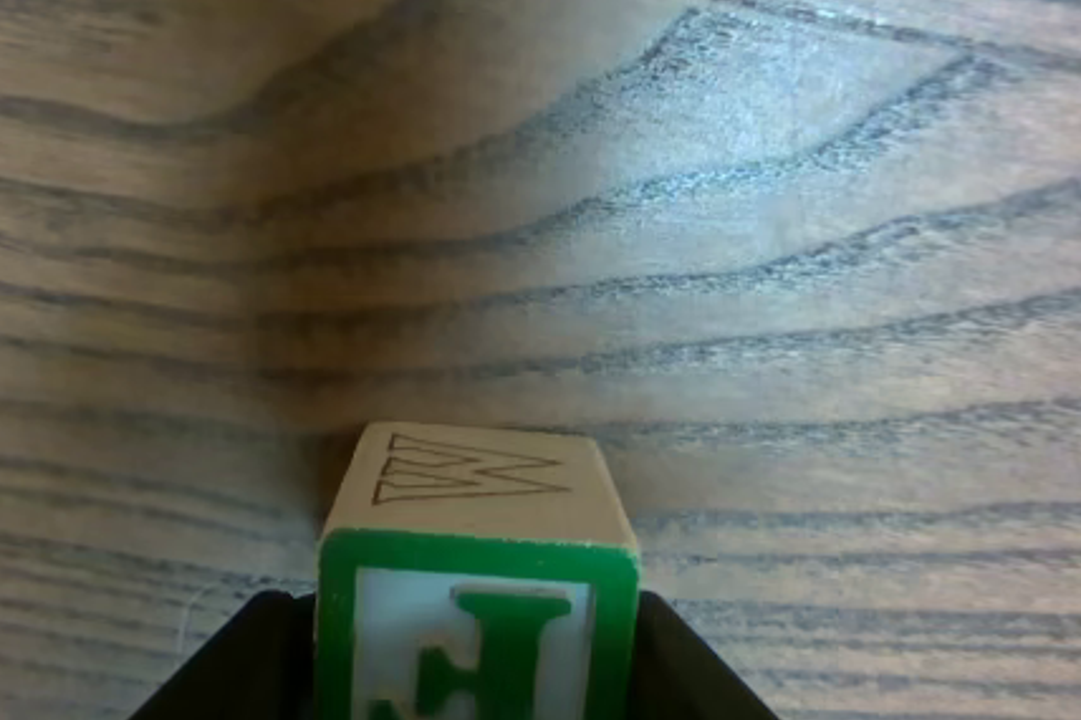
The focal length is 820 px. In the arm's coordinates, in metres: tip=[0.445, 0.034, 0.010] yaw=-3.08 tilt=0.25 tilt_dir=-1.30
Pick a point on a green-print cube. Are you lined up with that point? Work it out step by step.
Green-print cube: pixel (481, 562)
Spot straight below the gripper: (428, 638)
Offset right in the image ≈ 0.006 m
Offset up in the image ≈ 0.018 m
Image right, in the arm's axes = (cos(yaw), sin(yaw)) = (cos(-3.08), sin(-3.08)) = (-0.998, -0.062)
Image up, in the arm's axes = (-sin(yaw), cos(yaw)) = (0.062, -0.998)
Move = offset right × image right + offset up × image up = 0.006 × (-0.998, -0.062) + 0.018 × (0.062, -0.998) = (-0.005, -0.018) m
Goal = tip + move = (0.445, 0.034) + (-0.005, -0.018) = (0.440, 0.016) m
Length of the move = √((-0.005)² + (-0.018)²) = 0.019 m
Lined up (within 0.02 m)? 0.019 < 0.02, so yes
